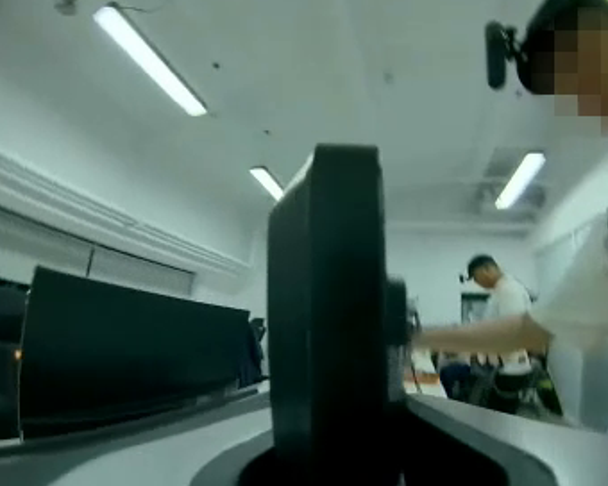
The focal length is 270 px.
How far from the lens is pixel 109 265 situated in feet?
11.272

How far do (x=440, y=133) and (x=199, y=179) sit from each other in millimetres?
3620

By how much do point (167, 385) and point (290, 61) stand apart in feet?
9.270

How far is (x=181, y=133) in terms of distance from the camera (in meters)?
3.472

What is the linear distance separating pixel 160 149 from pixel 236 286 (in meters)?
2.862

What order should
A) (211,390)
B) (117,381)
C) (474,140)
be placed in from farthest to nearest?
1. (474,140)
2. (211,390)
3. (117,381)

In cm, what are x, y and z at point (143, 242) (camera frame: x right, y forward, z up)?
(-203.4, 332.6, 3.8)

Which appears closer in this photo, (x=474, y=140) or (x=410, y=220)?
(x=474, y=140)

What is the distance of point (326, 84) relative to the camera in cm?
267.4

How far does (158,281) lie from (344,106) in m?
3.684

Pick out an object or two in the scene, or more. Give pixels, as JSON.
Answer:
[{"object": "keyboard", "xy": [328, 335]}]

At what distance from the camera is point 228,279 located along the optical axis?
17.571ft

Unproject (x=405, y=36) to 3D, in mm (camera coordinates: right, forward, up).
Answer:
(799, 1994, 1853)

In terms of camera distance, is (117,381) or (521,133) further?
(521,133)

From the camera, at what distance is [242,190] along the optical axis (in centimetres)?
481.7

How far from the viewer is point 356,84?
2602 mm

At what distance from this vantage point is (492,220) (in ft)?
13.511

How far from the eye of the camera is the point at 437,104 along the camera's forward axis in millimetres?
2614
